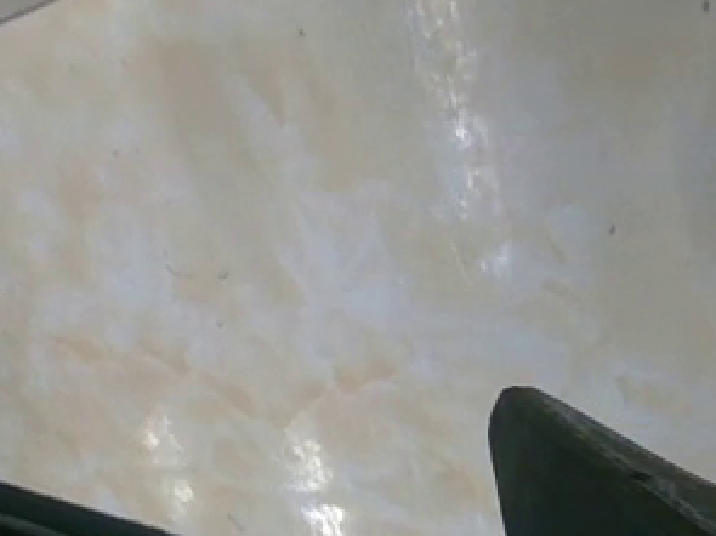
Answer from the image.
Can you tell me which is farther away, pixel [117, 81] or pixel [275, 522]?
Pixel [275, 522].
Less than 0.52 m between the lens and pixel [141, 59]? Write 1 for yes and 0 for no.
1
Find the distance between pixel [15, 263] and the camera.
About 0.305 m.
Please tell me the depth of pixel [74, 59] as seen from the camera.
About 0.249 m.
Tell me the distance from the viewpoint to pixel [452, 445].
About 0.240 m.
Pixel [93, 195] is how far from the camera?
About 0.270 m.
